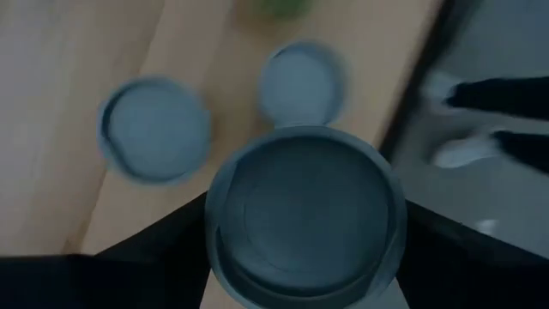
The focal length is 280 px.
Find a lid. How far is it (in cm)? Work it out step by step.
Location: (302, 87)
Opposite edges: (260, 85), (344, 82)
Size in pixels = √((344 − 260)² + (85 − 82)²) = 84 px
Physical size ≈ 6.0 cm
Depth = focal length × physical size / size in pixels = 280 × 6.0 / 84 = 20.0 cm
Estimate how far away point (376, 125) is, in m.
0.240
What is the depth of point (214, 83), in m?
0.217
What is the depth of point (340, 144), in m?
0.092
